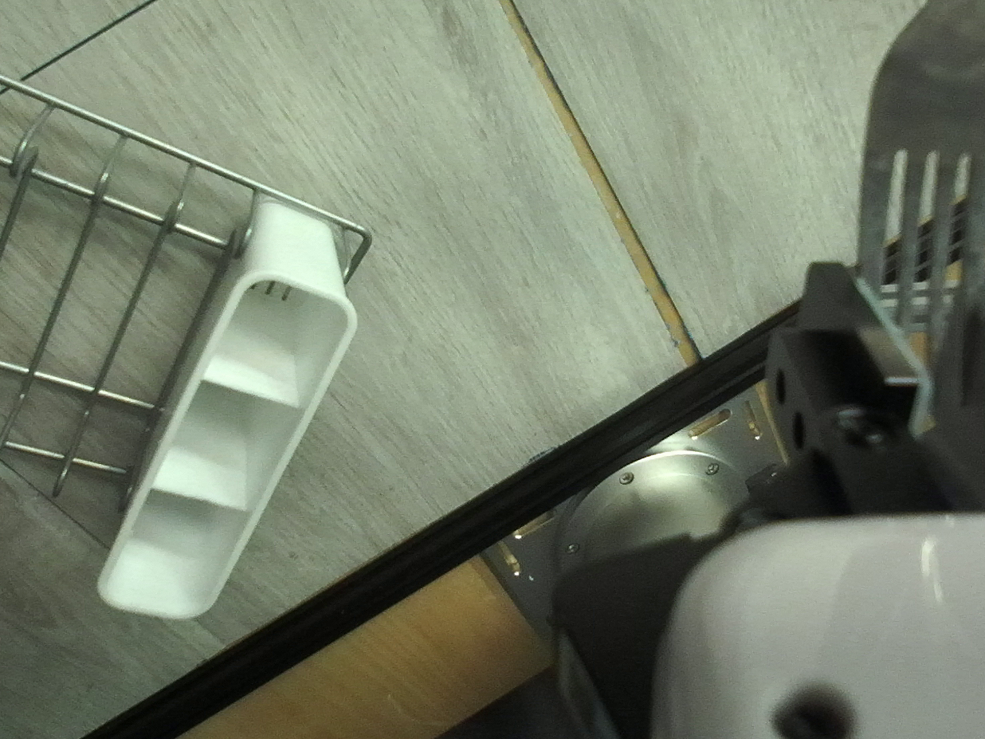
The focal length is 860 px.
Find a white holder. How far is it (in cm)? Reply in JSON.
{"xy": [164, 567], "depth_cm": 35.5}
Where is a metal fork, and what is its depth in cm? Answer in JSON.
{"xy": [945, 85], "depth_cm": 16.4}
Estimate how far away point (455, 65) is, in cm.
38.0
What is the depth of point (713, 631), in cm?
7.3
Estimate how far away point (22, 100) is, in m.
0.34
